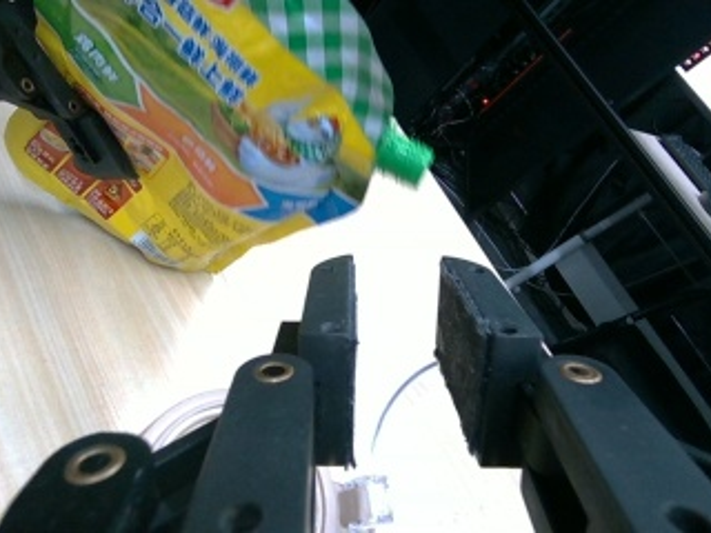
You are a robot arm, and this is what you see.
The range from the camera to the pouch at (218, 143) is 198 mm.
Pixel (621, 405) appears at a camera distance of 62 mm.
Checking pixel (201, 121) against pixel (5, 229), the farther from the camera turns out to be pixel (5, 229).
